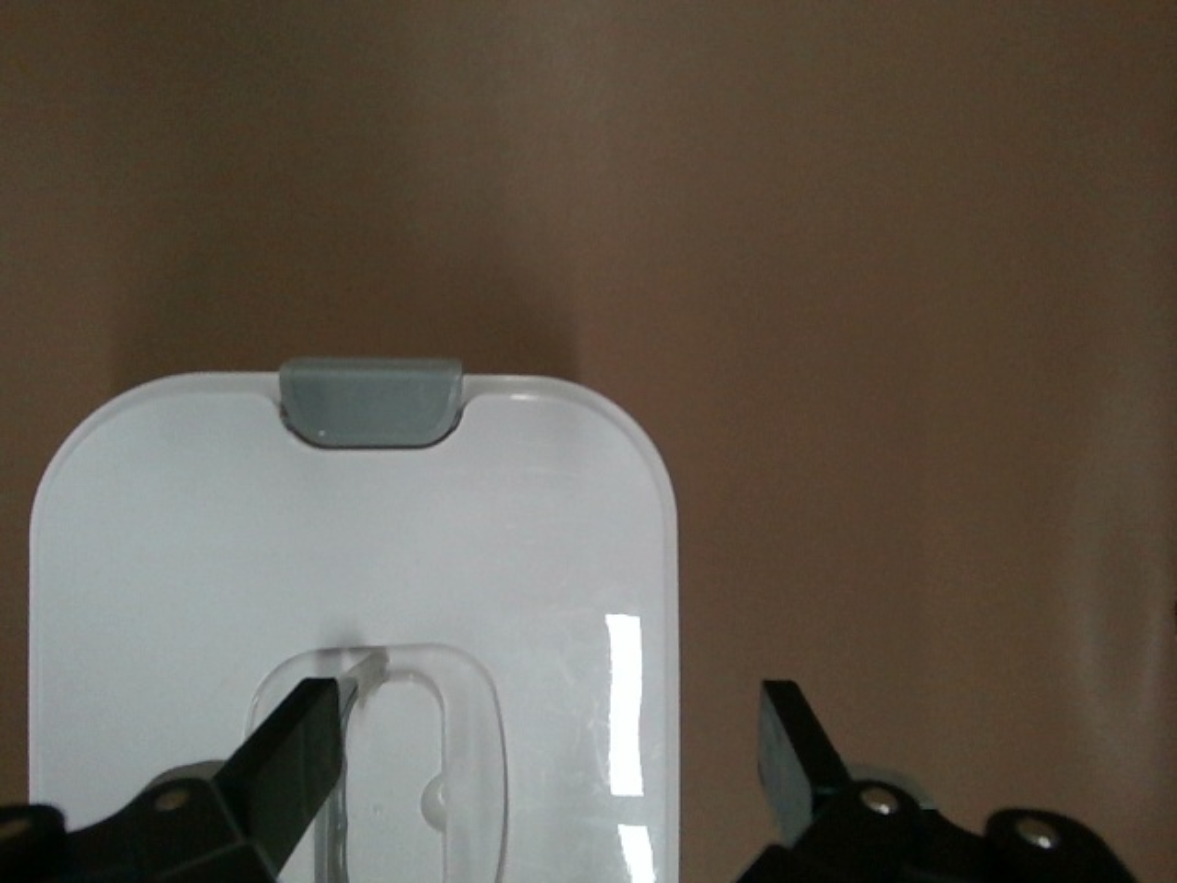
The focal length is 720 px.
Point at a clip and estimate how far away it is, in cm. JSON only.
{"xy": [370, 394], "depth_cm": 25.8}
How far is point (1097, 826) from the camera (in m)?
0.492
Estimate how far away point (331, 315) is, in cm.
40.9
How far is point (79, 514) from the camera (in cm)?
25.2
